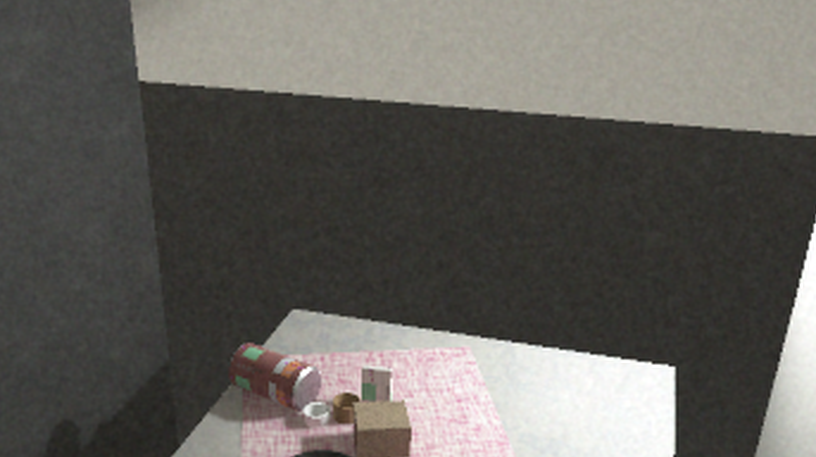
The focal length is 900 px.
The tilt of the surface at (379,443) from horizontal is 90 degrees.
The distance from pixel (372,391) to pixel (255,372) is 0.166 metres.
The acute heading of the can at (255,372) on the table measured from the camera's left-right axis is 31 degrees.
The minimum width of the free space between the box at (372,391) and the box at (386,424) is 0.059 metres.
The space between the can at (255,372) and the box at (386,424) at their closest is 0.081 metres.
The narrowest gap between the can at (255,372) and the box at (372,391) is 0.057 metres.
